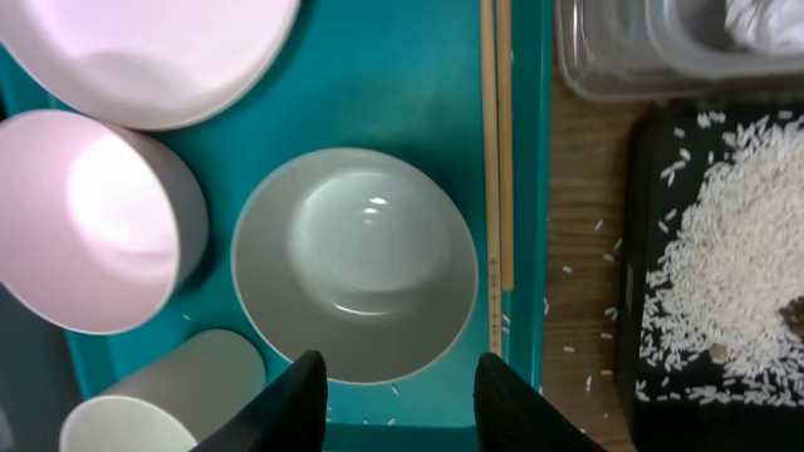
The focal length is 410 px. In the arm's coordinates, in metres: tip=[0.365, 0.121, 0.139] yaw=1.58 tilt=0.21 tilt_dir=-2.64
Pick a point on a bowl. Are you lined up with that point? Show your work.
Bowl: at (356, 258)
Going straight down, the gripper lands at: (424, 225)
Gap right in the image ≈ -0.039 m
Gap up in the image ≈ -0.022 m
Image right, in the arm's axes = (cos(yaw), sin(yaw)) = (cos(1.58), sin(1.58)) = (-0.009, 1.000)
Image up, in the arm's axes = (-sin(yaw), cos(yaw)) = (-1.000, -0.009)
Move = gap right * image right + gap up * image up = -0.039 * (-0.009, 1.000) + (-0.022) * (-1.000, -0.009) = (0.022, -0.039) m
Goal = tip + move = (0.365, 0.121) + (0.022, -0.039) = (0.387, 0.082) m
Length of the move = sqrt(0.022^2 + (-0.039)^2) = 0.045 m
Lined up (within 0.02 m)? 0.045 >= 0.02, so no
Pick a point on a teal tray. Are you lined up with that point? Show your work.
Teal tray: at (369, 86)
Going straight down, the gripper lands at: (424, 225)
Gap right in the image ≈ -0.030 m
Gap up in the image ≈ 0.075 m
Image right, in the arm's axes = (cos(yaw), sin(yaw)) = (cos(1.58), sin(1.58)) = (-0.009, 1.000)
Image up, in the arm's axes = (-sin(yaw), cos(yaw)) = (-1.000, -0.009)
Move = gap right * image right + gap up * image up = -0.030 * (-0.009, 1.000) + 0.075 * (-1.000, -0.009) = (-0.075, -0.031) m
Goal = tip + move = (0.365, 0.121) + (-0.075, -0.031) = (0.290, 0.090) m
Length of the move = sqrt((-0.075)^2 + (-0.031)^2) = 0.081 m
Lined up (within 0.02 m)? 0.081 >= 0.02, so no
